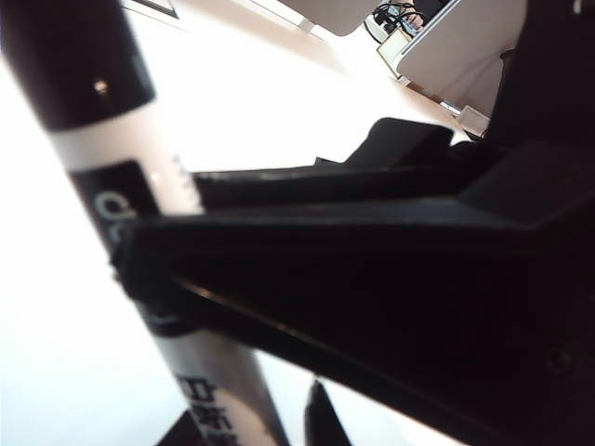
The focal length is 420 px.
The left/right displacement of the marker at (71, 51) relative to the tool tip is 1.5 centimeters left.
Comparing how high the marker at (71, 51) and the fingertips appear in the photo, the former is higher.
